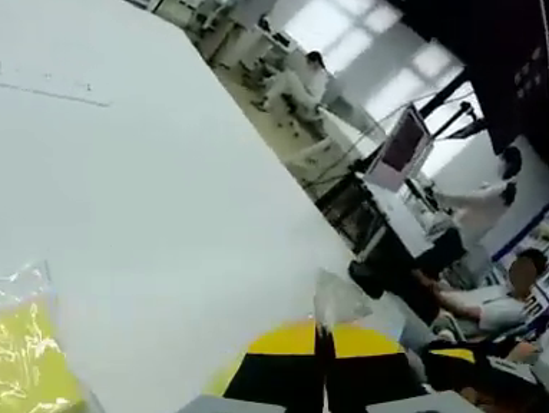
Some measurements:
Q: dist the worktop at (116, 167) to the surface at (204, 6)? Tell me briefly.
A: Looks like 13 feet.
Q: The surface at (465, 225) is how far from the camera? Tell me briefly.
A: 6 feet.
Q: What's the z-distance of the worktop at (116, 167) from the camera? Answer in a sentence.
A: I'd estimate 1 foot.
